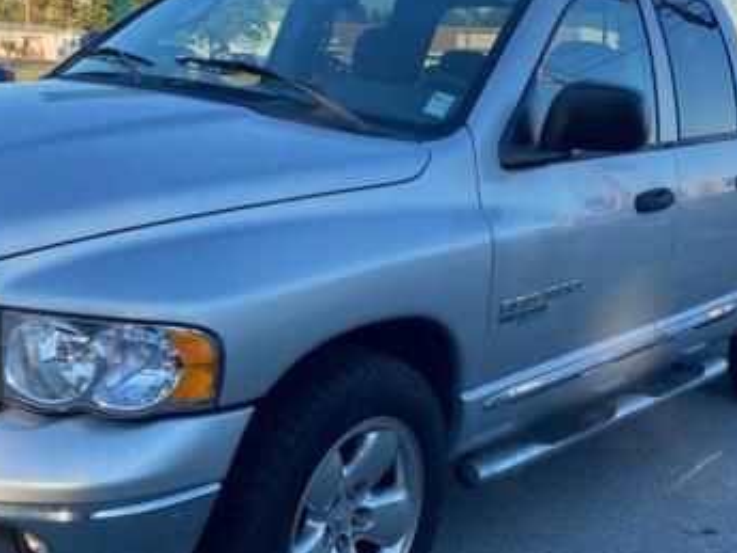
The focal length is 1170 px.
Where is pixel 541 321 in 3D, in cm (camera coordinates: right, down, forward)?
(53, 14, 366)

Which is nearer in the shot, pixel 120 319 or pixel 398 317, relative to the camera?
pixel 120 319

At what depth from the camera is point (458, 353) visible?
132 inches

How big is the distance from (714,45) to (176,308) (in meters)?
3.32

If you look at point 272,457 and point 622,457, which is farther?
point 622,457

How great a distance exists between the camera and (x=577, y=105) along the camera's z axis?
3.49 metres

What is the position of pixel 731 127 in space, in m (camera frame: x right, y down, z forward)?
(1.49, -0.61, 4.92)

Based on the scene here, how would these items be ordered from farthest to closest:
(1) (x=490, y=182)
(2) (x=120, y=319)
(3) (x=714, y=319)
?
(3) (x=714, y=319) → (1) (x=490, y=182) → (2) (x=120, y=319)

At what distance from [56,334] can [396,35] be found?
1818mm

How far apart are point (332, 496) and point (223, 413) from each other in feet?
1.86

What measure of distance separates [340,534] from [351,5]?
73.5 inches

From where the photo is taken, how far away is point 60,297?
241 centimetres

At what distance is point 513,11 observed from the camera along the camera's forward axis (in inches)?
150

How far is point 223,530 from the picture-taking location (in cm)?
271

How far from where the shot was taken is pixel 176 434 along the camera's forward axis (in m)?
2.47

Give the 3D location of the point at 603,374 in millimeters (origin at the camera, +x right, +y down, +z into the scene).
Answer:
(819, 345, 4123)

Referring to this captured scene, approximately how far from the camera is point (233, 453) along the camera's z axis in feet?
8.57

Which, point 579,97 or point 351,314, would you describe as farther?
point 579,97

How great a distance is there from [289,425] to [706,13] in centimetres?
316

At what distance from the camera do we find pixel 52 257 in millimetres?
2454

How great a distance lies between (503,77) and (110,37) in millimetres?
1657

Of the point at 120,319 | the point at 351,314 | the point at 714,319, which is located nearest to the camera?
the point at 120,319

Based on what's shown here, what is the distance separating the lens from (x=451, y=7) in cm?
387
